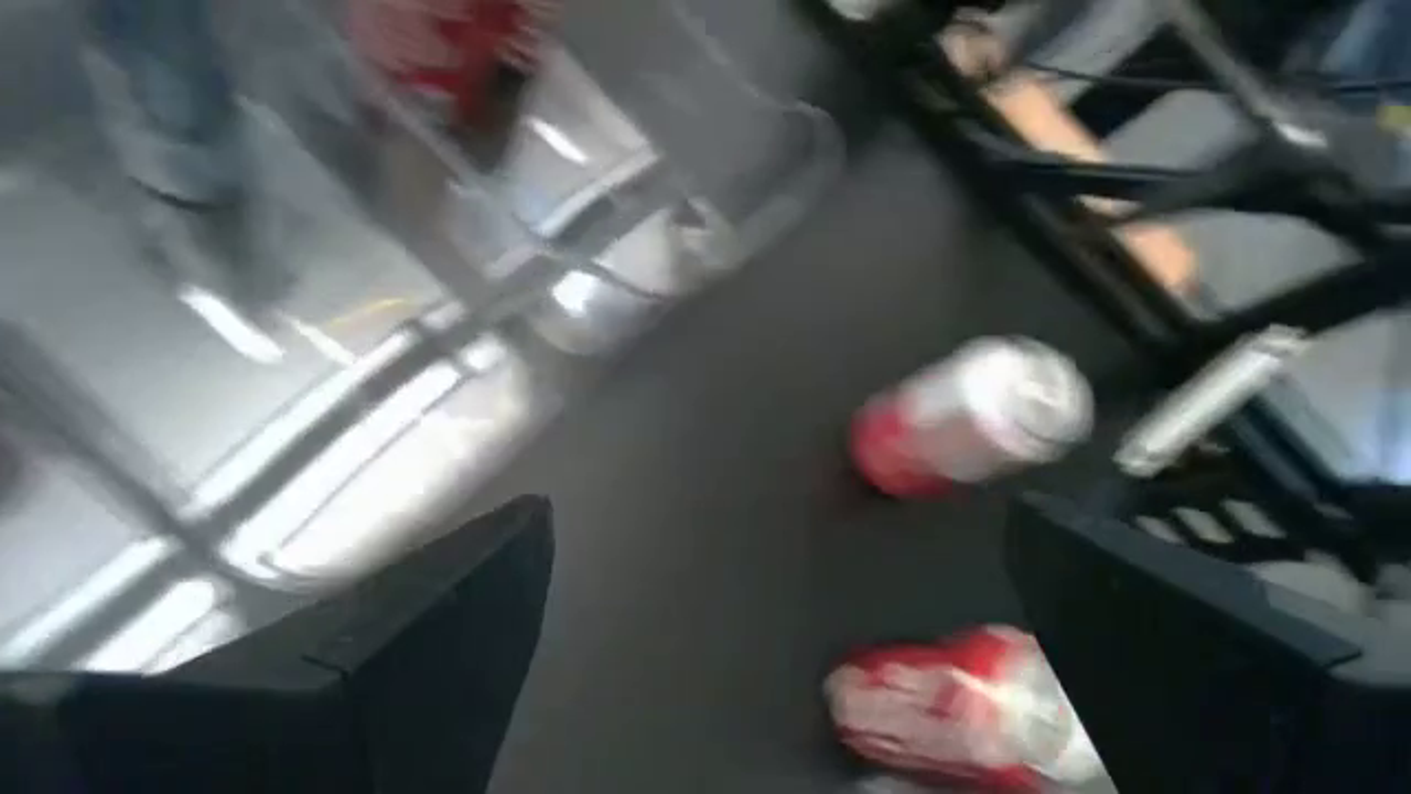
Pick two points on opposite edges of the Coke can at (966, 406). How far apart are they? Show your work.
Physical size ~ 6.5 cm
Edge pixels: (952, 358), (987, 477)
Size in pixels = sqrt((987 - 952)**2 + (477 - 358)**2) = 124 px
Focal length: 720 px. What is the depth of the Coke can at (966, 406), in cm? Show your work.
Depth = focal length * physical size / size in pixels = 720 * 6.5 / 124 = 37.7 cm
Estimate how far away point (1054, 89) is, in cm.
67.1
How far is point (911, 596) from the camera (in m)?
0.433
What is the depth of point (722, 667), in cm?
36.9
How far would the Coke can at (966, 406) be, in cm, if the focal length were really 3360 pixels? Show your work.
Depth = focal length * physical size / size in pixels = 3360 * 6.5 / 124 = 176.1 cm
